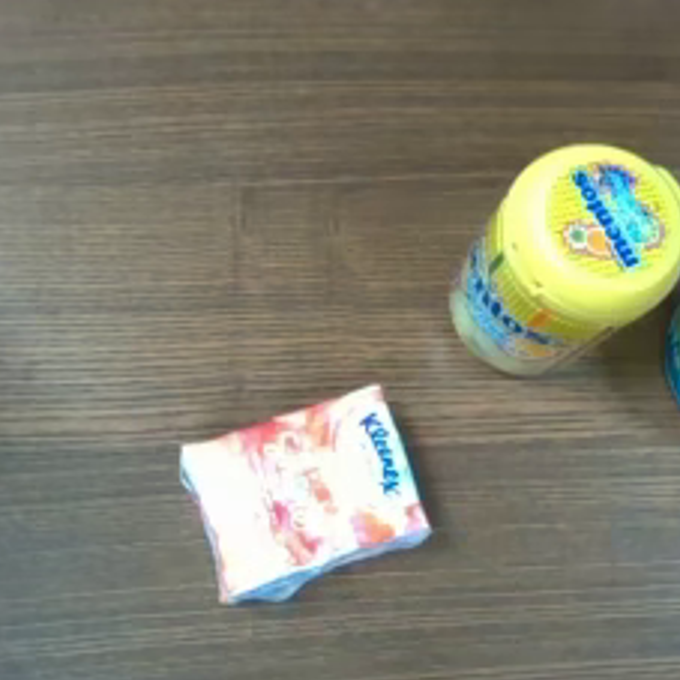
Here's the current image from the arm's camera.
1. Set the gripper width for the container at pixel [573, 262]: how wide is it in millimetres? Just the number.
54
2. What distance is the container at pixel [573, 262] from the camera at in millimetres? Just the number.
284
